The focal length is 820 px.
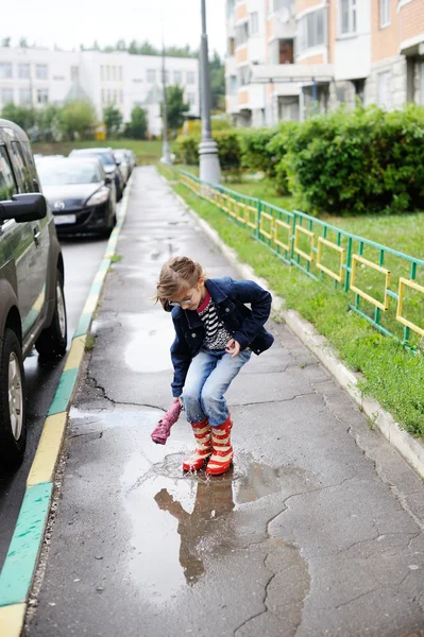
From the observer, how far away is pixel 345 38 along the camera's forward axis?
2923 cm

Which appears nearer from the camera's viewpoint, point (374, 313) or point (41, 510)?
point (41, 510)

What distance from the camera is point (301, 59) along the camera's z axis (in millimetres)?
35312

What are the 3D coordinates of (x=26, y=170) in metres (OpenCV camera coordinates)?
(-1.54, -1.23, 6.78)

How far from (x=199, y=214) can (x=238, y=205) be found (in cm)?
364

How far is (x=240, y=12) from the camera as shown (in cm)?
5519

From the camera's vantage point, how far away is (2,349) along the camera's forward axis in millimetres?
4656

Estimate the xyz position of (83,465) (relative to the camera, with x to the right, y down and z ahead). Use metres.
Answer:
(-0.77, 0.89, 4.93)

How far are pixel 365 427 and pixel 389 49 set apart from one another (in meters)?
22.8

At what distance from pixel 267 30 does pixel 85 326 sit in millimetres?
43080

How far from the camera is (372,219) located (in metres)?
14.9

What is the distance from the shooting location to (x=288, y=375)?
22.1 ft

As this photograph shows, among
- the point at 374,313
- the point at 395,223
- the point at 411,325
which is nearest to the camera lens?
the point at 411,325

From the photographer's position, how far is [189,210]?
71.1 feet

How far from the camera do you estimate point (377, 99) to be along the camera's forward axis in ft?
90.0

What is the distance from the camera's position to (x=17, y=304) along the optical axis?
205 inches

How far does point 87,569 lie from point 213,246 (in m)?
11.3

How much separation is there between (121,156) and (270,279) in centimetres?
3048

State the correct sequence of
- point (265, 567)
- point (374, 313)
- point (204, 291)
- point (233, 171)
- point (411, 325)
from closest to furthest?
point (265, 567), point (204, 291), point (411, 325), point (374, 313), point (233, 171)

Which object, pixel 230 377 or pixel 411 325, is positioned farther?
pixel 411 325

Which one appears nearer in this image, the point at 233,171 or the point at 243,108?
the point at 233,171

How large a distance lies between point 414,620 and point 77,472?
89.6 inches

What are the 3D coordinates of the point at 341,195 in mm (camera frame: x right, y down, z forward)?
(2438, -2308, 15414)
